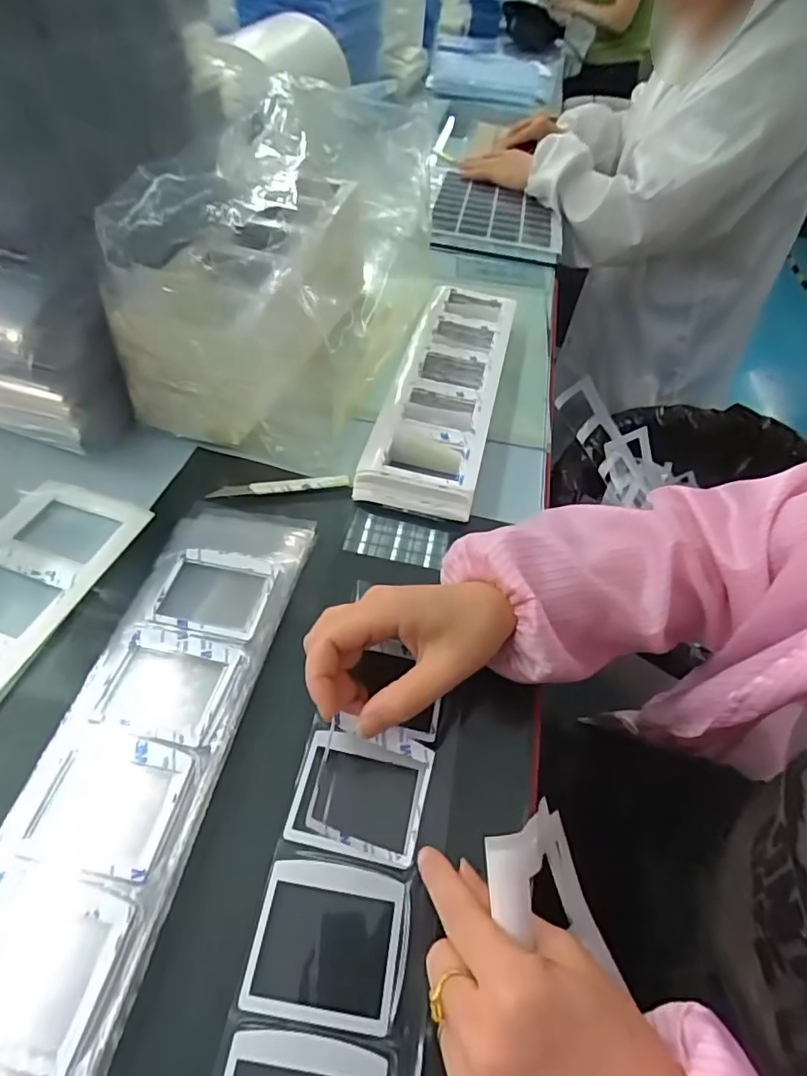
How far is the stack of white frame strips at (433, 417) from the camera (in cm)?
52.8
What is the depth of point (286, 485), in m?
0.44
